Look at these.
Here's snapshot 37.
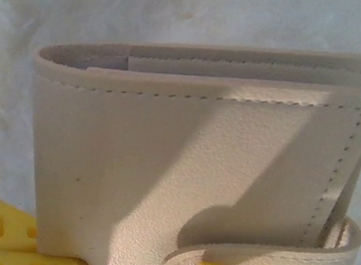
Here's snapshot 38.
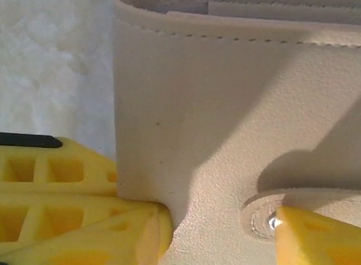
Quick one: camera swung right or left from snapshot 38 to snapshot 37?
right

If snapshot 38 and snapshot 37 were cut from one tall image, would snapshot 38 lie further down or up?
down

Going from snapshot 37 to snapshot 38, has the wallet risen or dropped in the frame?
risen

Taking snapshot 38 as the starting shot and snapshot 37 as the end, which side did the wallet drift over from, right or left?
right

